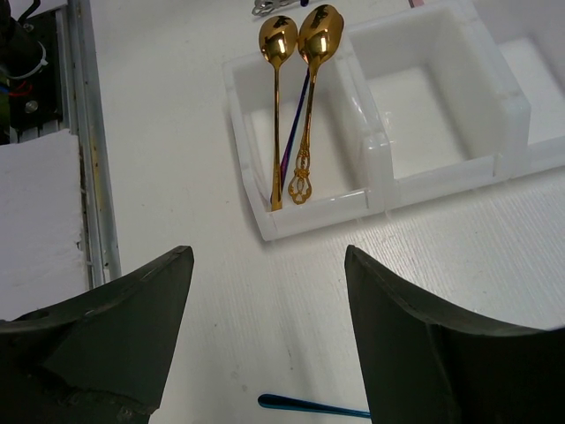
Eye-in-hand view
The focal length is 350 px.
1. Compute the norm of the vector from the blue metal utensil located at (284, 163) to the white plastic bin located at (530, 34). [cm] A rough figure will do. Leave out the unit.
33
